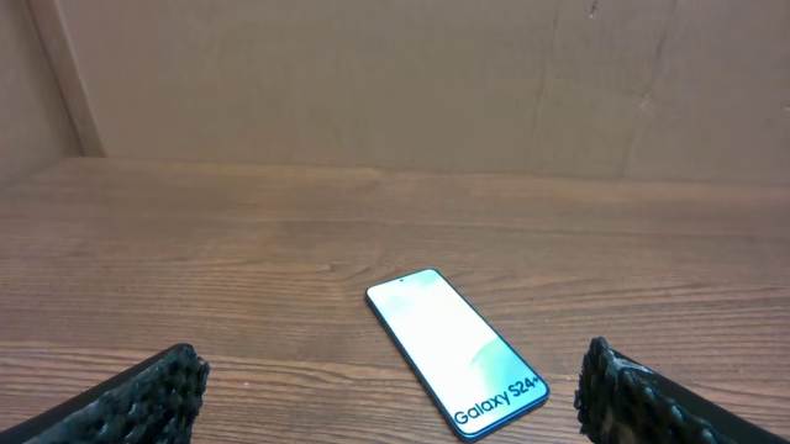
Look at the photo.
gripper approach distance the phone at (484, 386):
0.13 m
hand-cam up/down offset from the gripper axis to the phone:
down: 0.15 m
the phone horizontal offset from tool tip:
right: 0.06 m
